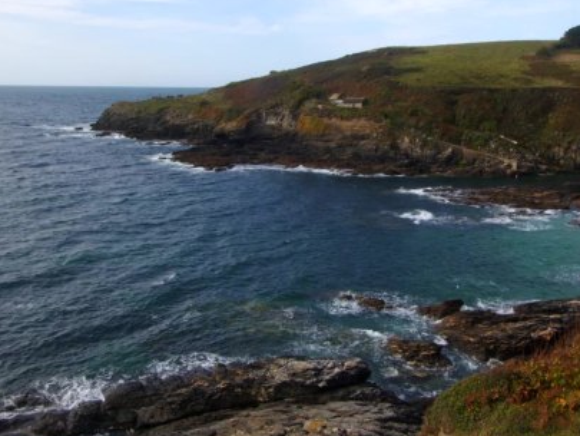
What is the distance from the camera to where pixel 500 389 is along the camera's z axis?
19.3 meters

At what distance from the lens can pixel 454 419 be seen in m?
18.9

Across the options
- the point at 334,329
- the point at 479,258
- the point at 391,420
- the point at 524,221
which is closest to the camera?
the point at 391,420

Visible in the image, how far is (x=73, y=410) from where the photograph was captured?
29.3m

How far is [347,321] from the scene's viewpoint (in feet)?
124

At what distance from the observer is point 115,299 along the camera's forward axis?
4224cm

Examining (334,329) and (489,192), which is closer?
(334,329)

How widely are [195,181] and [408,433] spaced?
6010cm

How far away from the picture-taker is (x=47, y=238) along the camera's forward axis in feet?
181

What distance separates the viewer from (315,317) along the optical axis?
38.5 meters

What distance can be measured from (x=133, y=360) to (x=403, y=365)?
15.2 m

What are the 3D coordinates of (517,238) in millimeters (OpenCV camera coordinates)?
(20999, 1926, 52787)

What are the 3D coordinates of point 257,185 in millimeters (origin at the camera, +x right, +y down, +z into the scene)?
(-4280, -4274, 77572)

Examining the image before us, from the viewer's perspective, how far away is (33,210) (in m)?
64.7

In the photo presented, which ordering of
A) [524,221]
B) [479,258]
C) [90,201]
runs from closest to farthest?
[479,258] → [524,221] → [90,201]

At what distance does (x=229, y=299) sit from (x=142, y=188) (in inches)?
1491

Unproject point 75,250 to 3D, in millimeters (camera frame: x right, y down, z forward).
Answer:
(-18548, 2762, 52126)

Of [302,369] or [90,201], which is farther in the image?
[90,201]

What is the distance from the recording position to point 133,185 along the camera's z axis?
76947 millimetres

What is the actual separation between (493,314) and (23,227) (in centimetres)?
4468

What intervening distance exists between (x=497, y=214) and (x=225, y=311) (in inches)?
1375

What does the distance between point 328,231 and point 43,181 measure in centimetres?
4269
